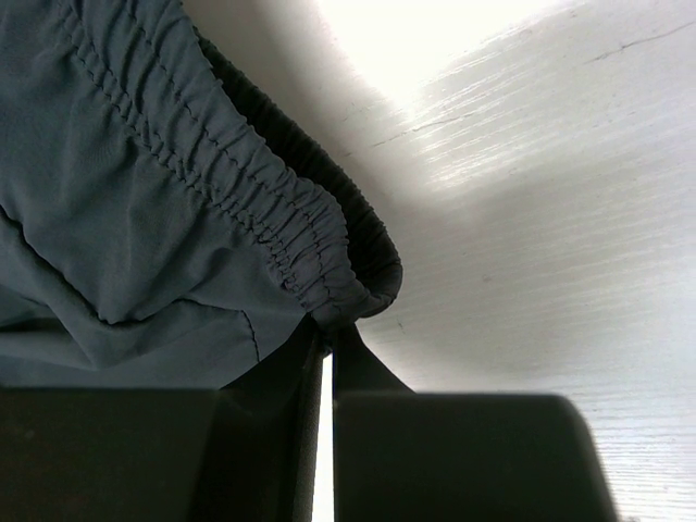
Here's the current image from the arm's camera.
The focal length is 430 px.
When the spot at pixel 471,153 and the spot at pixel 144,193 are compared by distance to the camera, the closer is the spot at pixel 471,153.
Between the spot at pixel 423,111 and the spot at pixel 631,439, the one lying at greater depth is the spot at pixel 631,439.
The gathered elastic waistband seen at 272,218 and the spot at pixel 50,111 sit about 3.3 in from each other.
